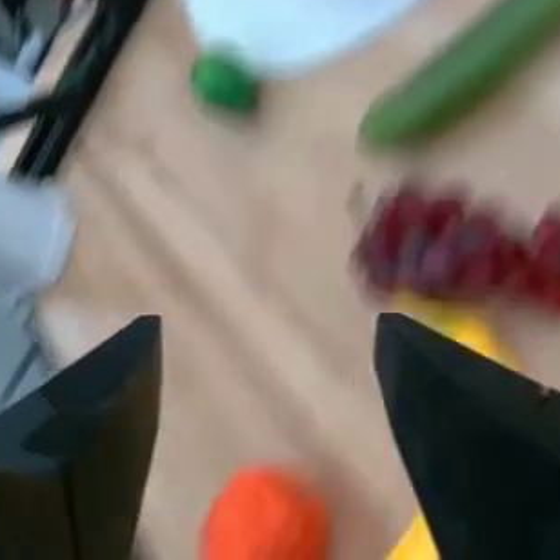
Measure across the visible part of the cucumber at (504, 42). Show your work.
Physical size ≈ 3.3 cm
Endpoints: (482, 17), (521, 62)
Size in pixels = sqrt((521 - 482)^2 + (62 - 17)^2) = 60 px
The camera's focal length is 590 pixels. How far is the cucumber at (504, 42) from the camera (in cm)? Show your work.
Distance from the camera = focal length * physical size / size in pixels = 590 * 3.3 / 60 = 32.5 cm
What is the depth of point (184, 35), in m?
0.594
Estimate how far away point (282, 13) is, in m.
0.489
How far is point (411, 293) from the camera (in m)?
0.317
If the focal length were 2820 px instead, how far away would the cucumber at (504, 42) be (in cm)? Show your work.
Distance from the camera = focal length * physical size / size in pixels = 2820 * 3.3 / 60 = 155.1 cm
